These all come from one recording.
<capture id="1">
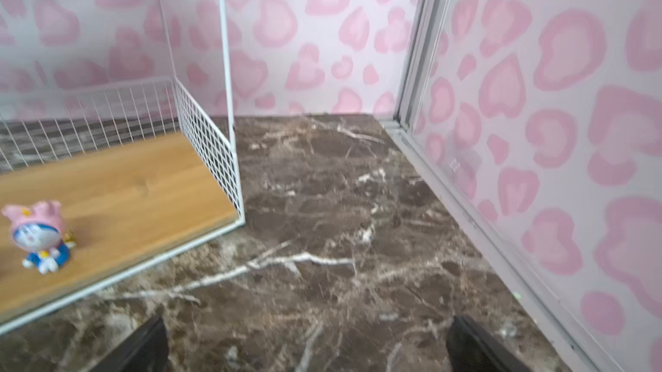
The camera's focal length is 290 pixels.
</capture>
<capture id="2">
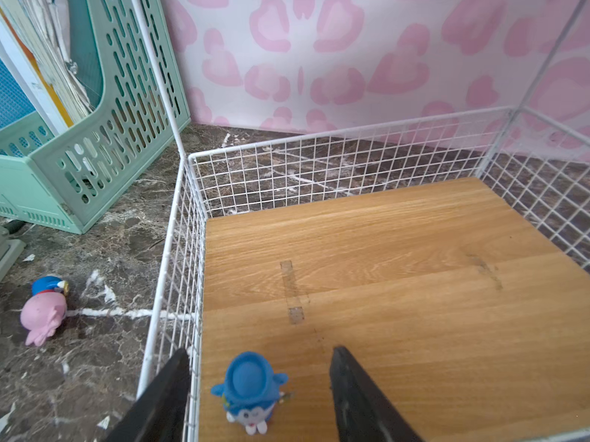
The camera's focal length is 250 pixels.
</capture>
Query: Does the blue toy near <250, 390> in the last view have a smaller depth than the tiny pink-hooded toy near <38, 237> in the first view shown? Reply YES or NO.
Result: YES
